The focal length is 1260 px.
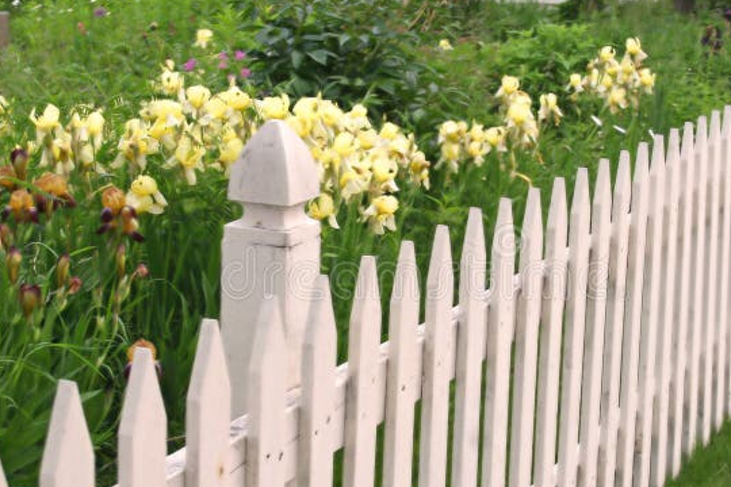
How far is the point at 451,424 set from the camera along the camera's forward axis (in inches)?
154

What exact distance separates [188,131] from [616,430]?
4.84ft

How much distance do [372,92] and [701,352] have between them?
182 centimetres

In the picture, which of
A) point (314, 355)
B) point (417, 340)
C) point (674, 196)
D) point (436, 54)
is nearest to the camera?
point (314, 355)

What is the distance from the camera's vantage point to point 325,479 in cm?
212

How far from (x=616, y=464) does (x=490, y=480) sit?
3.02 feet

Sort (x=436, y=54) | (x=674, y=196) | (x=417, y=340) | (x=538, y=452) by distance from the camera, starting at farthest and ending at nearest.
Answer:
(x=436, y=54)
(x=674, y=196)
(x=538, y=452)
(x=417, y=340)

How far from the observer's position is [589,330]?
3256 mm

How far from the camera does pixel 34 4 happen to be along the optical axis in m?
12.0

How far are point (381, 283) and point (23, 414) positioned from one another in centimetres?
155

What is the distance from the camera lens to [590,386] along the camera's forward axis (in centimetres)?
325

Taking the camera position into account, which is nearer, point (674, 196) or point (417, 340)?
point (417, 340)

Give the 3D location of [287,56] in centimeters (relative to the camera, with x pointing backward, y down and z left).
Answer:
(-548, -81, 33)

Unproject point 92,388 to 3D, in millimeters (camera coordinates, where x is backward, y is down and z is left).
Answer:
(-3029, 346, 647)

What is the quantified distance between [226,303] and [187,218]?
4.79 ft

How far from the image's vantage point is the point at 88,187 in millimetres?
3734

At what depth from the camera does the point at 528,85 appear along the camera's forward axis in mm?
7504

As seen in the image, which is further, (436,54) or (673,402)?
(436,54)

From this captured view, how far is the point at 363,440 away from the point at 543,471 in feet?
3.08

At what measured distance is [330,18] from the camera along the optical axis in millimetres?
5516

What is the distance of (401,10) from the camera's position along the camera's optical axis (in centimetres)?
726

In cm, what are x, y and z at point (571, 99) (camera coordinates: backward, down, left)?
(-653, -75, -107)

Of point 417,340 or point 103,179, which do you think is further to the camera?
point 103,179
